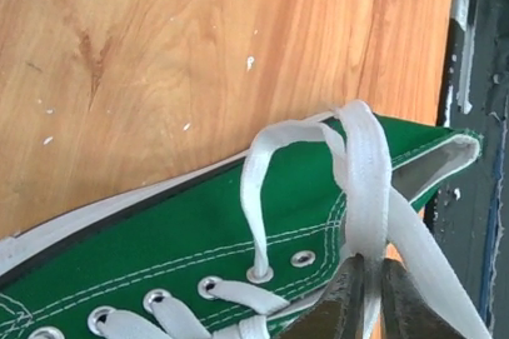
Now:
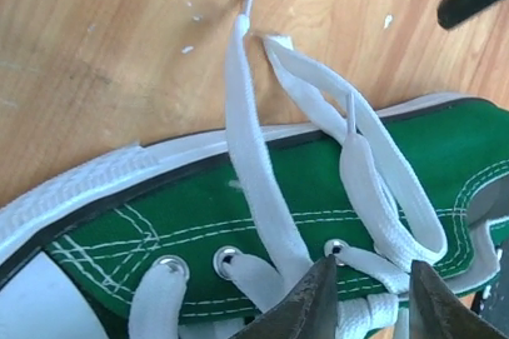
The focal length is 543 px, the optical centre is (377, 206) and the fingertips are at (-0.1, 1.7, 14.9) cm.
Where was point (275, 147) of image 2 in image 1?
[140, 208]
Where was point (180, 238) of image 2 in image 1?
[53, 310]
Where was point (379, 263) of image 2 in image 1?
[248, 289]
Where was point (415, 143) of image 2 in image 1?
[282, 170]
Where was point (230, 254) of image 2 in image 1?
[104, 313]
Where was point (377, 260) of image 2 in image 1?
[246, 288]
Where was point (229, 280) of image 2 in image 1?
[104, 337]
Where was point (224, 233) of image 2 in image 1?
[96, 296]
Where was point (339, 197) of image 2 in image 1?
[210, 238]
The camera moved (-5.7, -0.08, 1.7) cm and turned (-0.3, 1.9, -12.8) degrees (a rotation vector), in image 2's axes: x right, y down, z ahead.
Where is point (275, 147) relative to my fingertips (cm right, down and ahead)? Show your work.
In image 1: (140, 208)
Lens distortion: small
With the camera's turn undone = (140, 208) rotated by (0.3, -1.9, 12.8) degrees = (124, 150)
Parallax in x = 124 - 275 = -151 px
Pixels from centre = 124 - 377 = -253 px
Depth = (focal length * move right - pixels from centre * move ahead) / parallax = (543 * (-5.7) - (-253) * 1.7) / (-151) = (-3095.1 - (-430.1)) / (-151) = -2665 / (-151) = 17.6 cm
Right of the camera = (x - centre x) * depth / focal length = (275 - 377) * 17.6 / 543 = -3.3 cm
Down from the camera = (y - centre y) * depth / focal length = (147 - 206) * 17.6 / 543 = -1.9 cm
Offset = (right, down, depth) - fingertips = (-3.3, -1.9, 17.6) - (-0.1, 1.7, 14.9) = (-3.2, -3.6, 2.7) cm
Would the fingertips close on that exact spot? no
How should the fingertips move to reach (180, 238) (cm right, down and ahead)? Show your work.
In image 1: (53, 310)
Lens distortion: small
With the camera's turn undone = (53, 310) rotated by (0.3, -1.9, 12.8) degrees = (13, 231)
Parallax in x = 13 - 180 = -167 px
Pixels from centre = 13 - 377 = -364 px
Depth = (focal length * move right - pixels from centre * move ahead) / parallax = (543 * (-5.7) - (-364) * 1.7) / (-167) = (-3095.1 - (-618.8)) / (-167) = -2476.3 / (-167) = 14.8 cm
Right of the camera = (x - centre x) * depth / focal length = (180 - 377) * 14.8 / 543 = -5.4 cm
Down from the camera = (y - centre y) * depth / focal length = (238 - 206) * 14.8 / 543 = 0.9 cm
Offset = (right, down, depth) - fingertips = (-5.4, 0.9, 14.8) - (-0.1, 1.7, 14.9) = (-5.3, -0.8, -0.1) cm
Would the fingertips close on that exact spot? no
